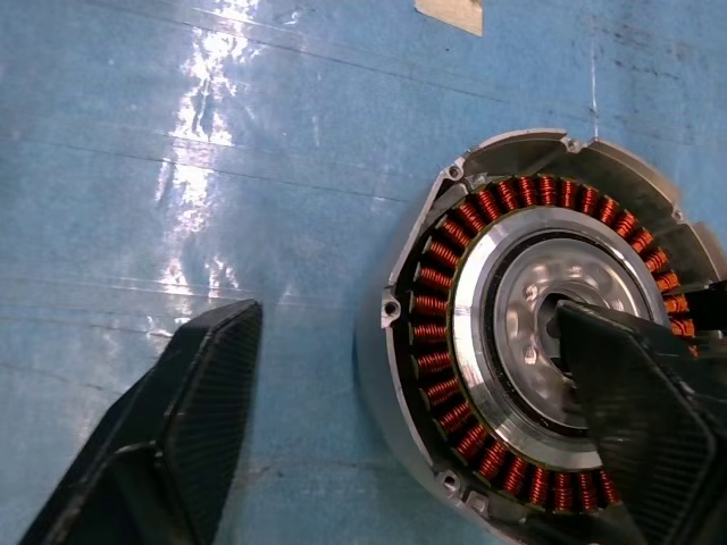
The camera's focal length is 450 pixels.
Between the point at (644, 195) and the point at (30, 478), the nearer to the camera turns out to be the point at (30, 478).
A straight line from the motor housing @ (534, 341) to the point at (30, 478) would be 11.1 cm long.
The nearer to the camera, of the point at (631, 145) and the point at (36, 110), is the point at (36, 110).
